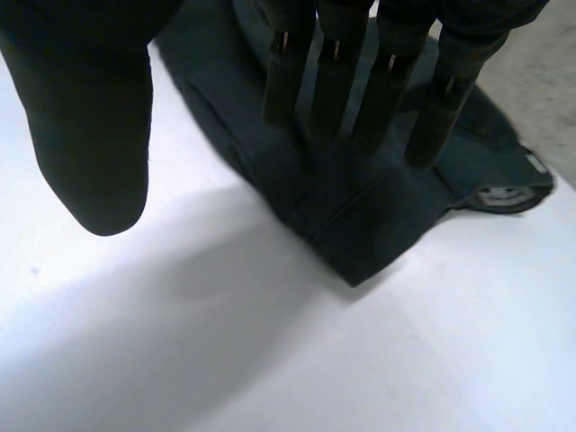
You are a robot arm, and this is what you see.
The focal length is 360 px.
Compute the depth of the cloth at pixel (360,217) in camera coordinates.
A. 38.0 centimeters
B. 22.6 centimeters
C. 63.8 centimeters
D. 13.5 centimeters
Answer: B
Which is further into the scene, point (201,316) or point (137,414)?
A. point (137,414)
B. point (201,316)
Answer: B
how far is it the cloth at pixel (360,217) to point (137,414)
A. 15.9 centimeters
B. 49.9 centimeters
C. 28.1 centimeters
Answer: A
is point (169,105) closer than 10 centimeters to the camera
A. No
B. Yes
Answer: A
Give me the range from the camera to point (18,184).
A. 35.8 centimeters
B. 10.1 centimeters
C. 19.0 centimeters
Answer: C
